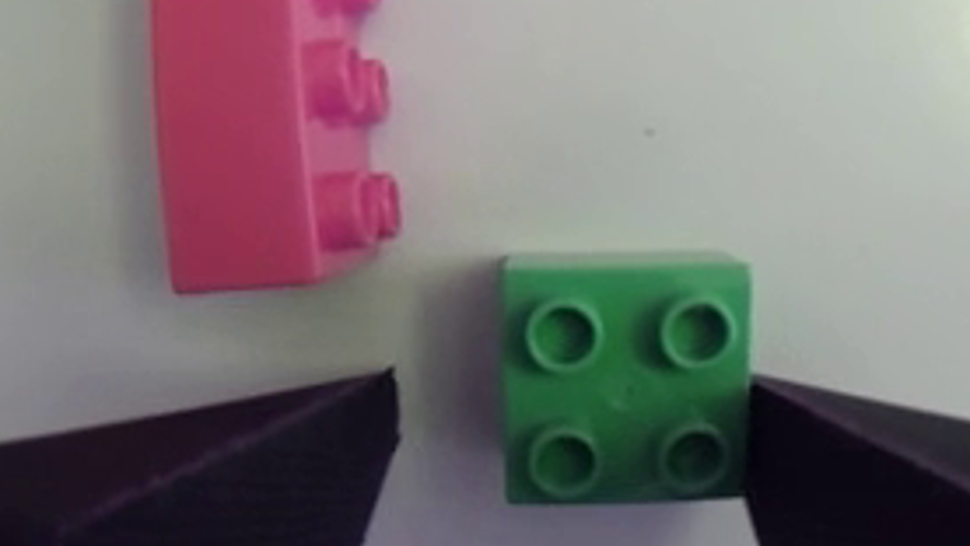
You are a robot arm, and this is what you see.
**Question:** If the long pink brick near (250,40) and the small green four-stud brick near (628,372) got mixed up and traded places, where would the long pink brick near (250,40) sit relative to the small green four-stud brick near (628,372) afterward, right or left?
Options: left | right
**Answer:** right

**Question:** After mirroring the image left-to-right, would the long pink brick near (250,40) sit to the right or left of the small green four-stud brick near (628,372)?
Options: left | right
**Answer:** right

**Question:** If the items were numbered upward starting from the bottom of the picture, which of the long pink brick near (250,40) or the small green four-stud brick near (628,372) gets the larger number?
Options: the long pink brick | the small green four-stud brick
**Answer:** the long pink brick

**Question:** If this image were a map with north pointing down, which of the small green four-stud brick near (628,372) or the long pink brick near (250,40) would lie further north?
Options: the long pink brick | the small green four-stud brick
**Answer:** the small green four-stud brick

